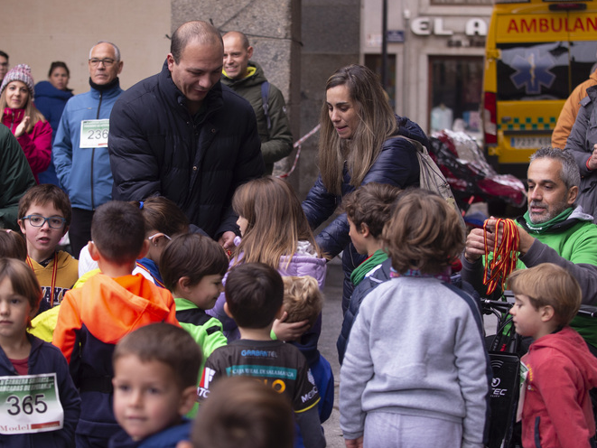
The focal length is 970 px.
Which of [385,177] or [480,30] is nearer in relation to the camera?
[385,177]

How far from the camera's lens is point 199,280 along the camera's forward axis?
3442 mm

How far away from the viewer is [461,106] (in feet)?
92.4

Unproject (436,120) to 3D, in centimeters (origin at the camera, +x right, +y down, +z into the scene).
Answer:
(386, -289, 2742)

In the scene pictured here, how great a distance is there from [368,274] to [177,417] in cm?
139

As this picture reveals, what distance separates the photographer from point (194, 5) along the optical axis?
737 centimetres

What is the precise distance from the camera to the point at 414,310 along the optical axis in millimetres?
3078

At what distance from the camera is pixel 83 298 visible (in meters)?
3.21

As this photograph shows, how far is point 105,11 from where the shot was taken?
934cm

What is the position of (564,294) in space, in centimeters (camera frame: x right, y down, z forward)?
(91, 24, 338)

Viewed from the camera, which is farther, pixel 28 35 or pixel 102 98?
pixel 28 35

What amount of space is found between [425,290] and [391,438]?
0.48 m

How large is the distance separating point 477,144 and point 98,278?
1030 centimetres

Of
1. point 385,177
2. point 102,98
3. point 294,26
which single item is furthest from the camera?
point 294,26

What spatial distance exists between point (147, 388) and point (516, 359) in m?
1.62

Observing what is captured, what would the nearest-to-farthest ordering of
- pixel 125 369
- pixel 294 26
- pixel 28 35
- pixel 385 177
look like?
pixel 125 369
pixel 385 177
pixel 294 26
pixel 28 35

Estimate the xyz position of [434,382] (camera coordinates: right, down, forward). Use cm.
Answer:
(42, 49, 301)

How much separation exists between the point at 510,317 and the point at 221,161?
4.87 feet

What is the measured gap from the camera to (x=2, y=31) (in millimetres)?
9377

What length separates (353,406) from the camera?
313cm

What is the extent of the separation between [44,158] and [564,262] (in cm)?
407

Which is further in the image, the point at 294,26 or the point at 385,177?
the point at 294,26

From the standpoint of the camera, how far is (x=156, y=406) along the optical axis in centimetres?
224
